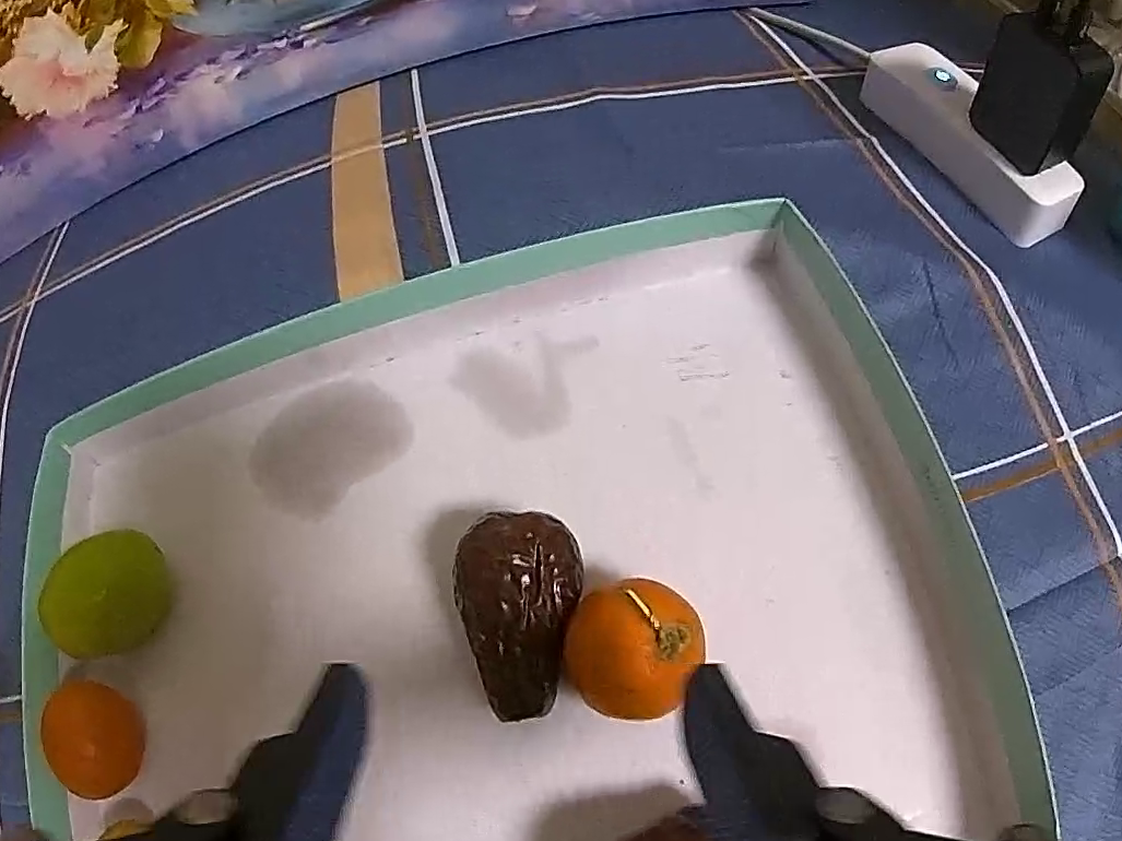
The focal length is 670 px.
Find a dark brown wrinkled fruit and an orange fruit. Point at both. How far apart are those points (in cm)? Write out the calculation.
Dark brown wrinkled fruit: at (519, 566), depth ≈ 16.6 cm
Orange fruit: at (634, 640), depth ≈ 15.2 cm
Difference across the image ≈ 3.1 cm
Depth difference = 16.6 - 15.2 = 1.4 cm
Straight-line distance = √(difference across the image² + depth difference²) = √(3.1² + 1.4²) = 3.4 cm
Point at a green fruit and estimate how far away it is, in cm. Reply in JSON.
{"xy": [106, 591], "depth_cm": 18.2}
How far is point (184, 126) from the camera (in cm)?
30.3
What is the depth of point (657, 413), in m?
0.21
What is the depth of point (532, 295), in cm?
22.1
